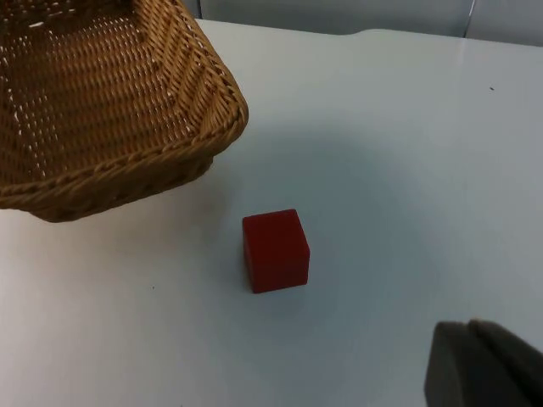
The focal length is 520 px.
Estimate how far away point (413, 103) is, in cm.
64.0
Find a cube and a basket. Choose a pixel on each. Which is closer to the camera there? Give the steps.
Cube: pixel (276, 248), depth ≈ 43.1 cm
Basket: pixel (121, 102), depth ≈ 50.9 cm
Depths: 43.1 < 50.9
Answer: cube
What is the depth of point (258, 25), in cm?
83.0
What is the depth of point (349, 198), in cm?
53.7
